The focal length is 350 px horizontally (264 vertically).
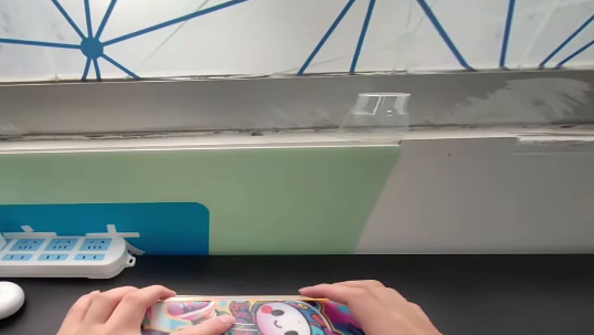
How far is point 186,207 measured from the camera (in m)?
0.393

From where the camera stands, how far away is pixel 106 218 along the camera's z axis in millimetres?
372

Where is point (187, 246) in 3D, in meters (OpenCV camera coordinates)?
(-0.128, 0.122, 0.410)

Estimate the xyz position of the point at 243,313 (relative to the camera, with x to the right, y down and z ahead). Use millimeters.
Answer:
(-34, 144, 246)

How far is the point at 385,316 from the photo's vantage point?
239 mm

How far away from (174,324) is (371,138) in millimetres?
304

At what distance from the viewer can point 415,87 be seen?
475 mm

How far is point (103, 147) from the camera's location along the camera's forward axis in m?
0.355

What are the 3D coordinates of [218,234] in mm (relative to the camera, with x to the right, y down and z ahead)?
(-88, 100, 412)

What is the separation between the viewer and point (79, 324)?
18.2 cm

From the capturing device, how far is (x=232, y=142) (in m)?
0.387

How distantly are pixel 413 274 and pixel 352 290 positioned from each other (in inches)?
9.80

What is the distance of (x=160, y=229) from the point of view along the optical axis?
0.393m

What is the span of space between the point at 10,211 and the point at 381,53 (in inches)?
17.86

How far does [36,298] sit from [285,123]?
37.6 centimetres

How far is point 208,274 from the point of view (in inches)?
16.92
